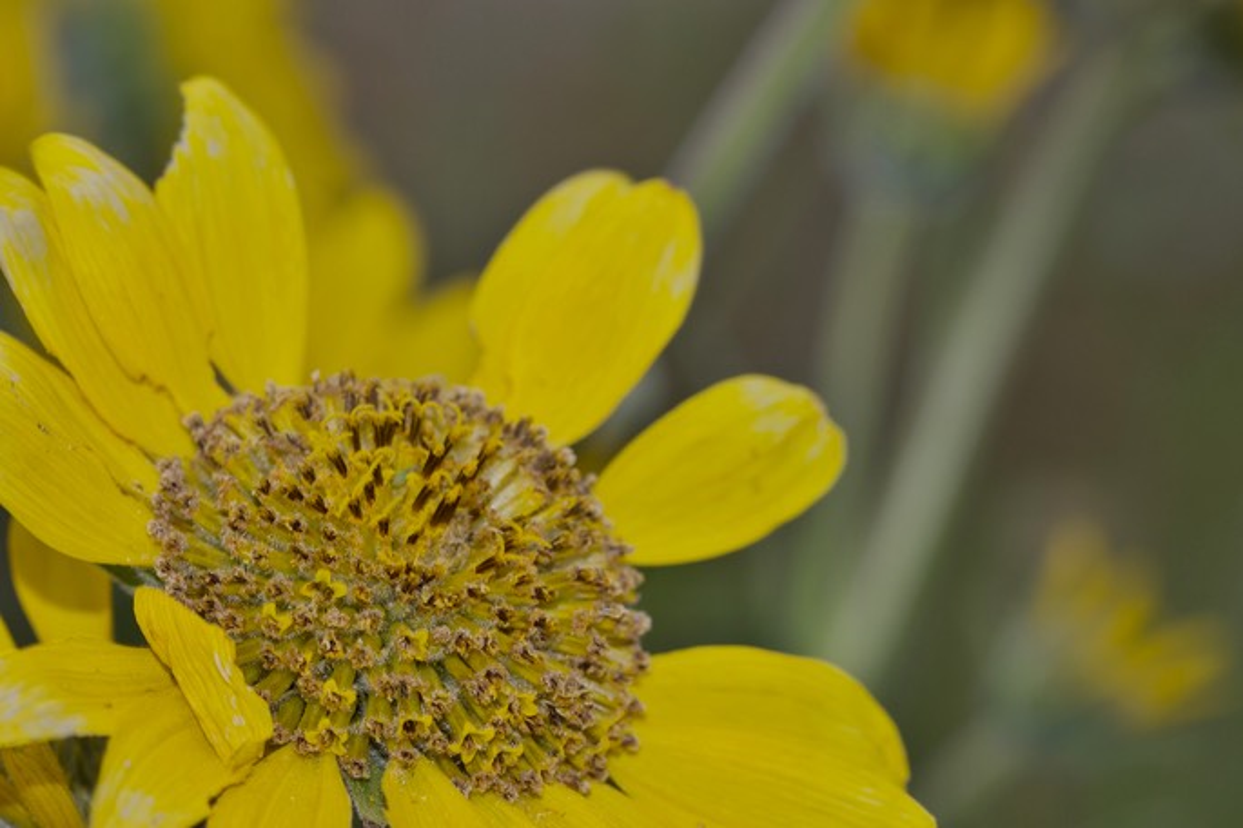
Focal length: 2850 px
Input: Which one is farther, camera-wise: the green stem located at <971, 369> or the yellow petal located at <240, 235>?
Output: The green stem, by depth.
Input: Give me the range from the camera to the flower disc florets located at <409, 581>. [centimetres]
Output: It's roughly 11.0 centimetres from the lens.
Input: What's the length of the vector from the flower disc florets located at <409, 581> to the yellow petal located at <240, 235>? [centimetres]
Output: My estimate is 1.6 centimetres.
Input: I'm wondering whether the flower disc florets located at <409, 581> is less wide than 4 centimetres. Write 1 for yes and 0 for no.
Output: 1
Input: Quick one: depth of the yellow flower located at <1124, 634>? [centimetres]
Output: The depth is 17.4 centimetres.
